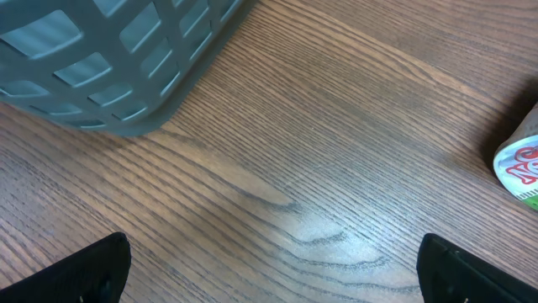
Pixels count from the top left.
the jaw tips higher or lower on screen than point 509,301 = higher
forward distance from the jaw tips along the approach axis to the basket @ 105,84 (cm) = 5.6
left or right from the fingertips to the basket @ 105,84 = left
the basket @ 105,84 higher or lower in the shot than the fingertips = higher
